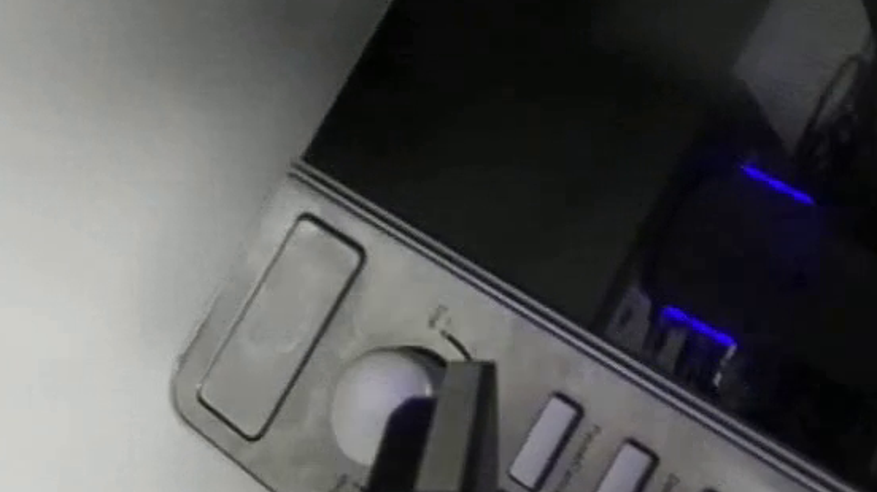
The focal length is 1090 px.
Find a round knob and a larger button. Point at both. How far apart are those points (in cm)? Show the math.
Round knob: pixel (361, 399), depth ≈ 26.4 cm
Larger button: pixel (254, 367), depth ≈ 29.4 cm
Gap in the image plane ≈ 3.5 cm
Depth gap = 29.4 − 26.4 = 3.0 cm
Total distance = √(gap in the image plane² + depth gap²) = √(3.5² + 3.0²) = 4.6 cm
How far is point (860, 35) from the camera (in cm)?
25.1
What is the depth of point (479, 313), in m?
0.27
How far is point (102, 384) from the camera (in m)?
0.30
